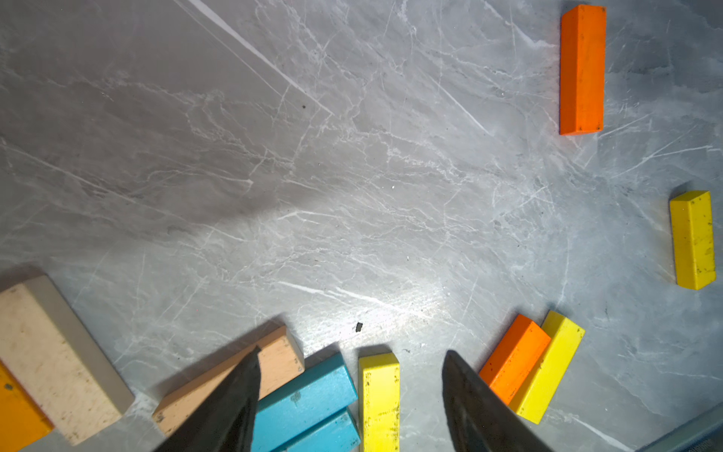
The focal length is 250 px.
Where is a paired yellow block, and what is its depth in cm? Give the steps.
Location: (380, 366)
Endpoints: (360, 403), (399, 402)
Size in the image = √((399 − 360)² + (403 − 402)²) = 39 px
Actual size ≈ 3.0 cm
Depth = focal length × actual size / size in the image = 250 × 3.0 / 39 = 19.2 cm
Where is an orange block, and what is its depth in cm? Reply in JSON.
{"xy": [518, 352], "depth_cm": 21.3}
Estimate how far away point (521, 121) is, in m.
0.207
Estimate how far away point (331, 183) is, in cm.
17.8
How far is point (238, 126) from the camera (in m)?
0.161
